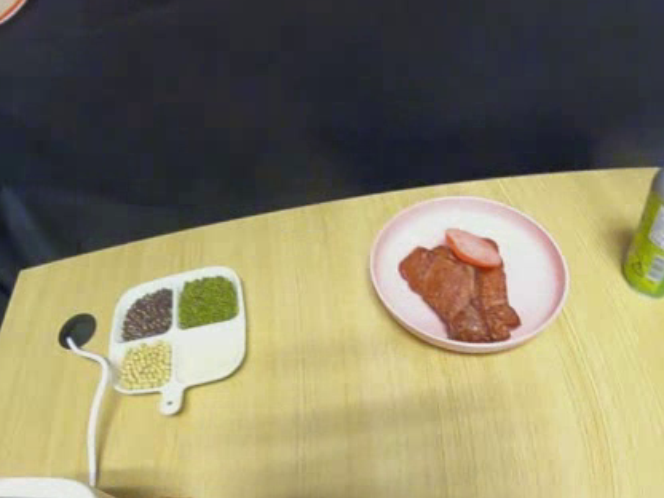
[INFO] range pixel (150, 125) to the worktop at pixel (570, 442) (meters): 0.691
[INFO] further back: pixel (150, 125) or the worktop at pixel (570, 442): pixel (150, 125)
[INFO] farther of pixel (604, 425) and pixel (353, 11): pixel (353, 11)
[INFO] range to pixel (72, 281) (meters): 0.706
